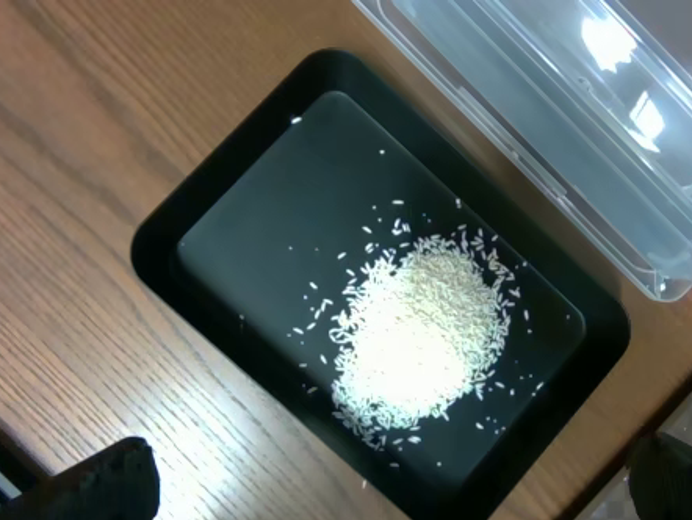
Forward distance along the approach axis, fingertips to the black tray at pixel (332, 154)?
281 mm
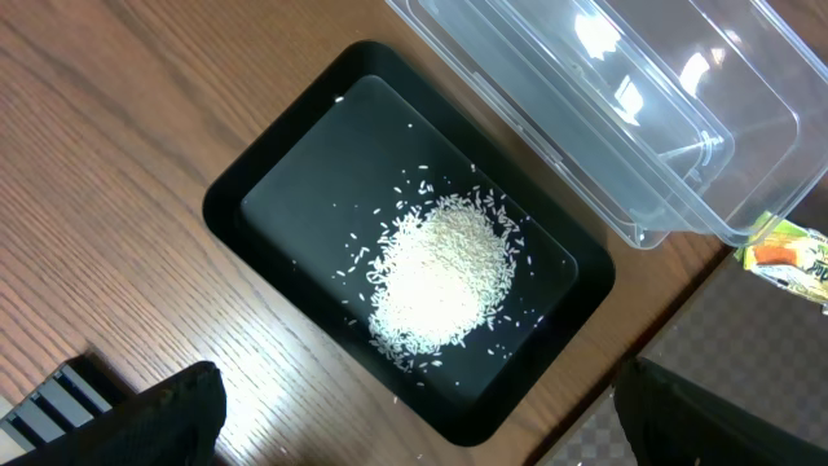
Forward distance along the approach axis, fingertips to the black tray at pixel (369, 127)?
280 mm
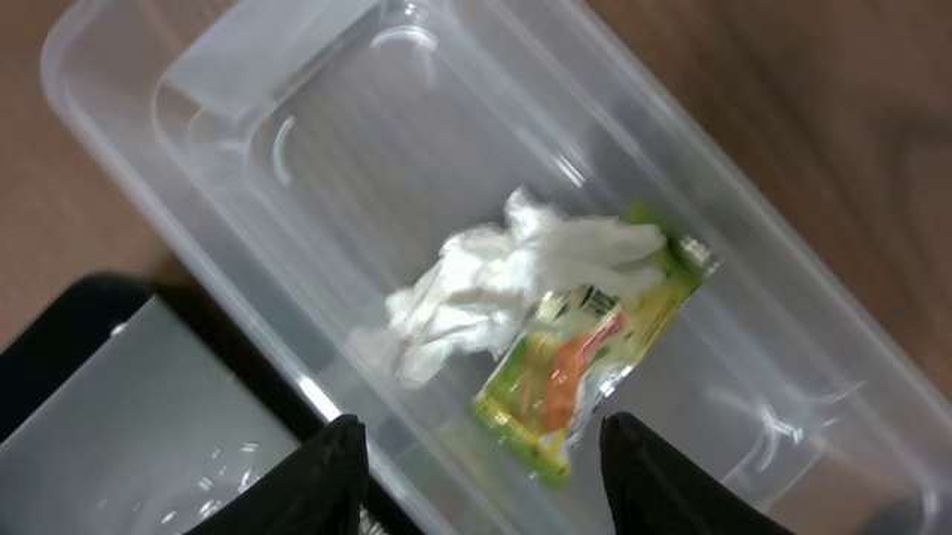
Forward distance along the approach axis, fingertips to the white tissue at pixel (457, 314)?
107 mm
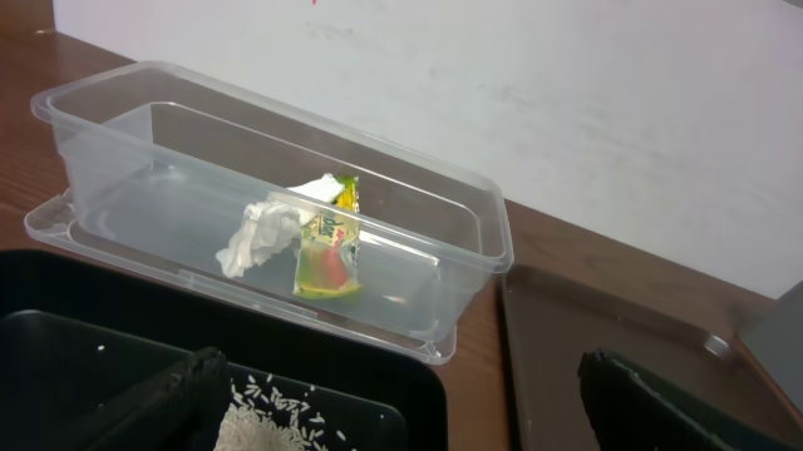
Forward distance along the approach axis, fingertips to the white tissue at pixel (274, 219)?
166 mm
